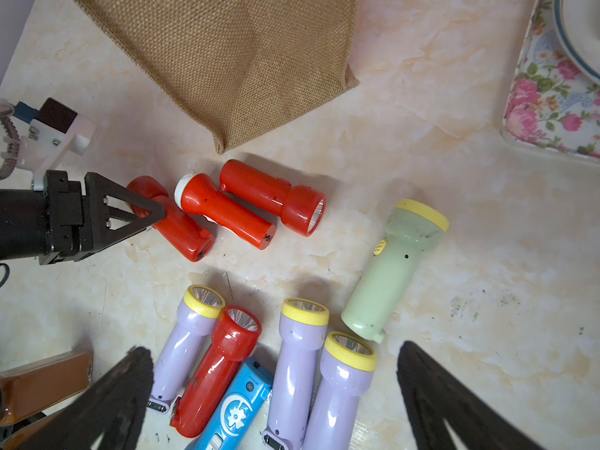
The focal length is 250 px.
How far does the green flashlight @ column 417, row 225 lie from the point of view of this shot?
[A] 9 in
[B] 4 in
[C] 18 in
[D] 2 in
[A]
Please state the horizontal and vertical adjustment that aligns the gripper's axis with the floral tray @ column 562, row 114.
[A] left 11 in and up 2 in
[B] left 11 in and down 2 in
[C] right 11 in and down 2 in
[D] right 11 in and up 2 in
[D]
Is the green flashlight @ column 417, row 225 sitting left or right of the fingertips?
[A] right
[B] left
[A]
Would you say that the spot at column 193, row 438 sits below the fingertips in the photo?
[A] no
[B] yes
[B]
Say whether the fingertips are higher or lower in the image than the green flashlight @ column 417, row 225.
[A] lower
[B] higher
[A]
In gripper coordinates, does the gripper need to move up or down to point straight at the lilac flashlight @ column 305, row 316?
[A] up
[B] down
[B]
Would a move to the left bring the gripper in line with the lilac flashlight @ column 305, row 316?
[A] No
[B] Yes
[A]
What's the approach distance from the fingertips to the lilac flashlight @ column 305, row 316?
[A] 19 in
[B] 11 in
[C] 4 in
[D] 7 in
[C]
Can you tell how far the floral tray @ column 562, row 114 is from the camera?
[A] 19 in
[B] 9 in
[B]
